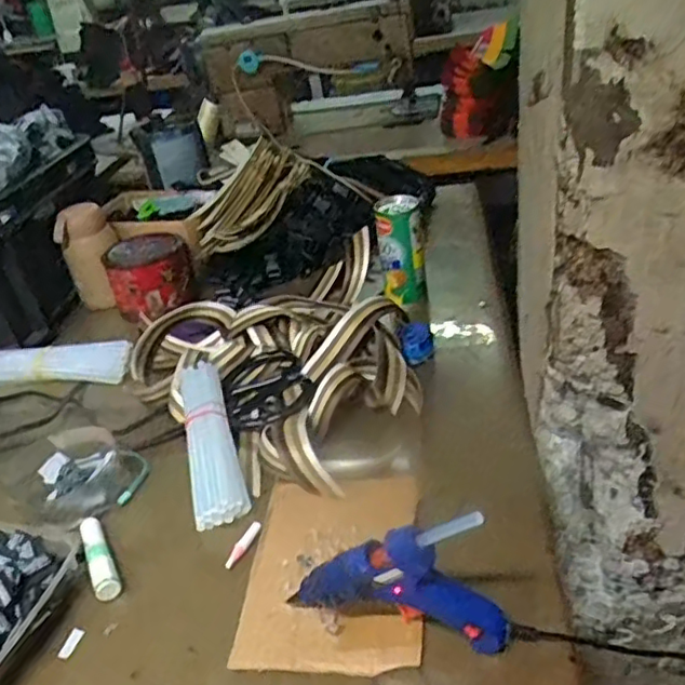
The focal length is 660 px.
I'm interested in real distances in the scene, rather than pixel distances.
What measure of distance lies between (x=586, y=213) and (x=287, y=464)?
31.6cm

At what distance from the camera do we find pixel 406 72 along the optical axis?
1.41 m

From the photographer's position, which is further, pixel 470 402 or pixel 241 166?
pixel 241 166

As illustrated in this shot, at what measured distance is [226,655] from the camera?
44.7cm

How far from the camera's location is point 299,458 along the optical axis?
0.56 metres

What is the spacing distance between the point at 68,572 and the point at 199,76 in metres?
1.19

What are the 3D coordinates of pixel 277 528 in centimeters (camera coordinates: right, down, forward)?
(-5.3, 15.1, 53.5)

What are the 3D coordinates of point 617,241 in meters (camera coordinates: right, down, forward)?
(0.158, -0.058, 0.379)

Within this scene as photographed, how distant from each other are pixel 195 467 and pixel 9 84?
976 millimetres

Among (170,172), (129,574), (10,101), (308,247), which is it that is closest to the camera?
(129,574)

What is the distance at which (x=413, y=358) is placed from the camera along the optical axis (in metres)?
0.68

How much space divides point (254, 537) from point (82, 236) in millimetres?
526

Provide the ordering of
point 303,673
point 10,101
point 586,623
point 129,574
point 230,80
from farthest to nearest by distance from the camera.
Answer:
point 230,80, point 10,101, point 586,623, point 129,574, point 303,673

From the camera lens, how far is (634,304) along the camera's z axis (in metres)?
0.40

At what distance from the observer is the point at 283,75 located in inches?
59.81

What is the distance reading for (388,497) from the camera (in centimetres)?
54.9

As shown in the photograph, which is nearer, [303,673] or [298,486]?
[303,673]

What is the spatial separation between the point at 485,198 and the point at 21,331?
0.80 metres

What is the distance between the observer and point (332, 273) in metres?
0.85

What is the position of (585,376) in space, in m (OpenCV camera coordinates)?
(0.163, 0.023, 0.445)

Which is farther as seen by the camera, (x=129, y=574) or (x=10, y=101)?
(x=10, y=101)

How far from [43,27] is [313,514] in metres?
2.59

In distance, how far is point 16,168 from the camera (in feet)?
2.75
